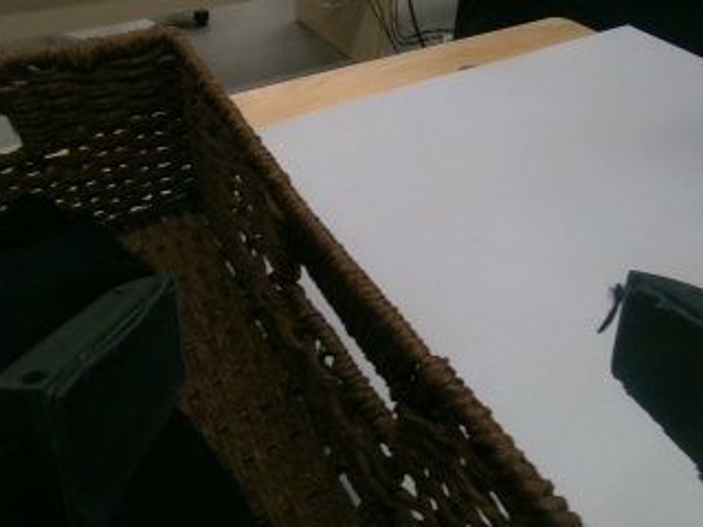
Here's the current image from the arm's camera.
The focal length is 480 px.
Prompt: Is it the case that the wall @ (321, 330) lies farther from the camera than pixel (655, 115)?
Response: no

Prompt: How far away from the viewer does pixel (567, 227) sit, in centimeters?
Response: about 34.7 centimeters

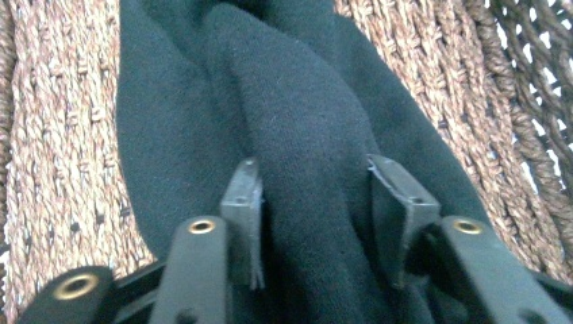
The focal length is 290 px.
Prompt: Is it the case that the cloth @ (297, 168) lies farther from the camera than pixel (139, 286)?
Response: yes

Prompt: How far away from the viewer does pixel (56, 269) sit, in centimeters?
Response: about 12.5 centimeters

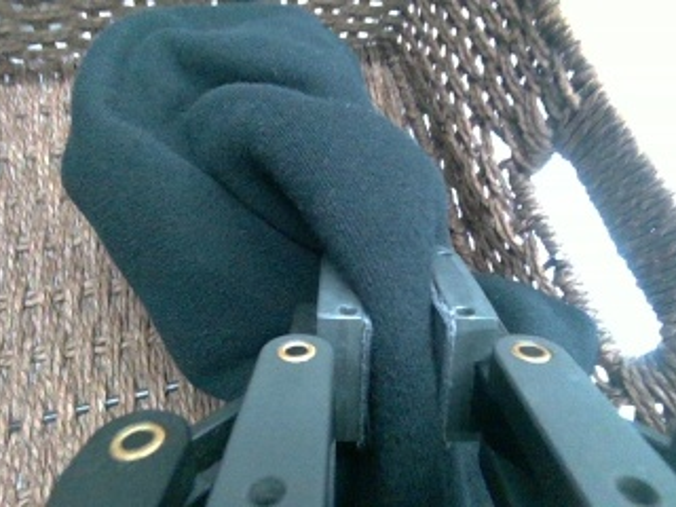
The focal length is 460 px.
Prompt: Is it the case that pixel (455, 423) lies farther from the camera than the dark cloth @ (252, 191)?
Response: no

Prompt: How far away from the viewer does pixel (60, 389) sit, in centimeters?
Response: about 17.5 centimeters

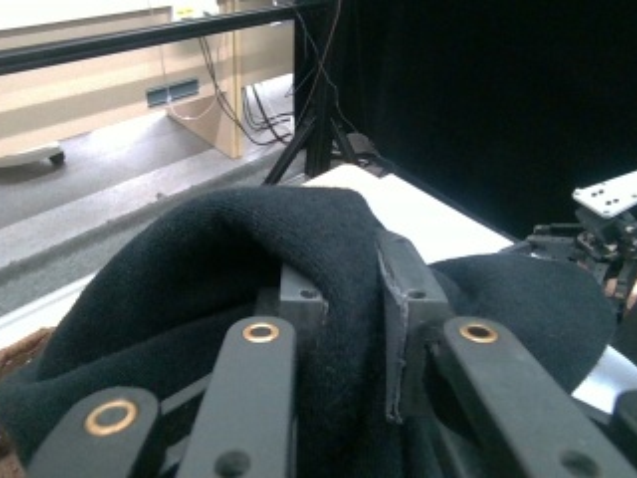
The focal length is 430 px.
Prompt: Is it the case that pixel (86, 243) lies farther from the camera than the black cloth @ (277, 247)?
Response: yes

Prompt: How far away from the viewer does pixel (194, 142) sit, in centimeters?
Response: about 203.2 centimeters

